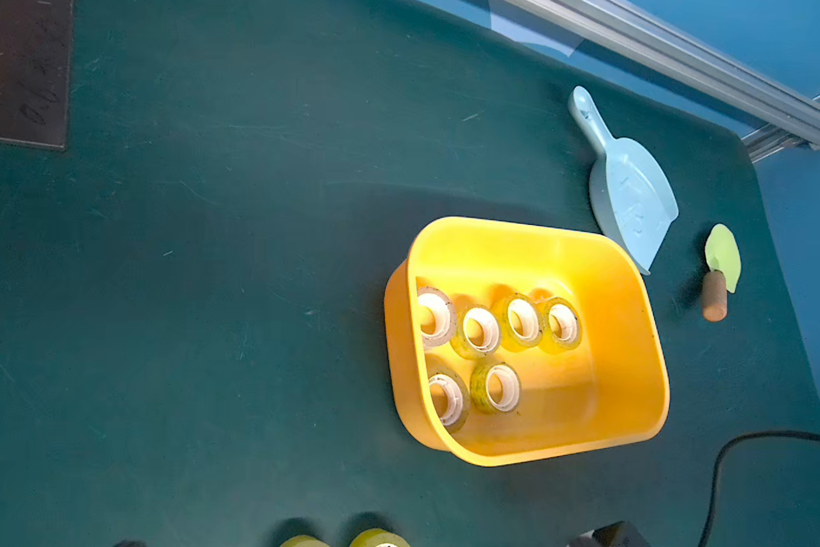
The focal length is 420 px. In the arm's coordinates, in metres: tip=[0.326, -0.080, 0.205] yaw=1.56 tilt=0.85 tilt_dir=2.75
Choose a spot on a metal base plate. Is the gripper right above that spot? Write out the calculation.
Metal base plate: at (22, 51)
Where the gripper would land: (240, 474)
Error right in the picture ~ -0.161 m
Error up in the picture ~ 0.246 m
Picture right, in the arm's axes = (cos(yaw), sin(yaw)) = (cos(1.56), sin(1.56)) = (0.011, 1.000)
Picture up, in the arm's axes = (-sin(yaw), cos(yaw)) = (-1.000, 0.011)
Move = error right * picture right + error up * picture up = -0.161 * (0.011, 1.000) + 0.246 * (-1.000, 0.011) = (-0.248, -0.158) m
New position = tip + move = (0.326, -0.080) + (-0.248, -0.158) = (0.078, -0.238) m
Length of the move = sqrt((-0.248)**2 + (-0.158)**2) = 0.294 m
Lined up (within 0.02 m)? 0.294 >= 0.02, so no
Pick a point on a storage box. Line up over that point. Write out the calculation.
Storage box: at (630, 355)
Where the gripper would land: (240, 474)
Error right in the picture ~ 0.324 m
Error up in the picture ~ 0.086 m
Picture right, in the arm's axes = (cos(yaw), sin(yaw)) = (cos(1.56), sin(1.56)) = (0.011, 1.000)
Picture up, in the arm's axes = (-sin(yaw), cos(yaw)) = (-1.000, 0.011)
Move = error right * picture right + error up * picture up = 0.324 * (0.011, 1.000) + 0.086 * (-1.000, 0.011) = (-0.082, 0.325) m
New position = tip + move = (0.326, -0.080) + (-0.082, 0.325) = (0.244, 0.245) m
Length of the move = sqrt((-0.082)**2 + 0.325**2) = 0.335 m
Lined up to begin with (within 0.02 m)? 0.335 >= 0.02, so no
